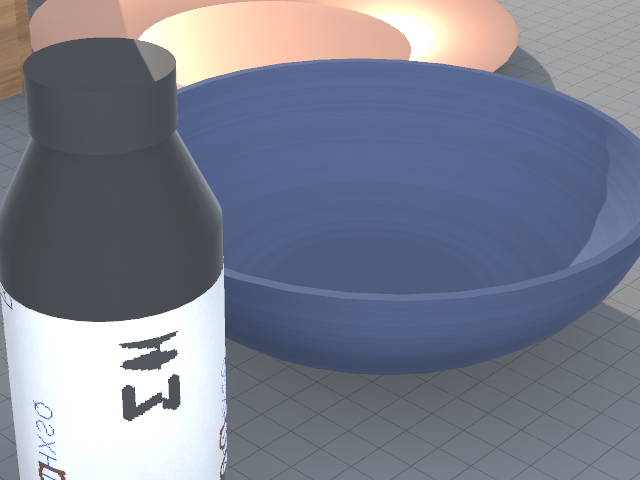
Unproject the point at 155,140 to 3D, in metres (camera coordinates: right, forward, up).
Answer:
(-0.032, 0.273, 0.019)

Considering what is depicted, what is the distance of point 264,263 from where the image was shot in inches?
16.74

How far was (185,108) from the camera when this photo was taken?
437 millimetres

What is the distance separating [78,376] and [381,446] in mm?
98

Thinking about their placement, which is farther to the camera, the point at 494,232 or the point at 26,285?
the point at 494,232

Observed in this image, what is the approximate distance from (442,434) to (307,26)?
298 mm

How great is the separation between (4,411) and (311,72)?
16.0 centimetres

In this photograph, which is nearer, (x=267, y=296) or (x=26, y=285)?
(x=26, y=285)

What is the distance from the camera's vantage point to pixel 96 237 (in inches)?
10.64

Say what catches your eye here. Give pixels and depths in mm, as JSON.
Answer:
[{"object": "bottle", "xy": [112, 275], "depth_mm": 271}]

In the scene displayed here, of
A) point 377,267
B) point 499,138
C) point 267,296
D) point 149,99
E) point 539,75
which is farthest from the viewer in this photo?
point 539,75

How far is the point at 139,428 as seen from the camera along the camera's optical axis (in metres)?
0.289

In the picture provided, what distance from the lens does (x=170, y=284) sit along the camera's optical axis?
0.278 meters

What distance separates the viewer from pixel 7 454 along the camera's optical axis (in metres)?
0.346

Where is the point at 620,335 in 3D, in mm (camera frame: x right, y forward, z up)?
(86, 401, -27)

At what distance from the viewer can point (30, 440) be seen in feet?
0.979

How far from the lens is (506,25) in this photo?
23.22 inches

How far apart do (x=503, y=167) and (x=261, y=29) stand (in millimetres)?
195
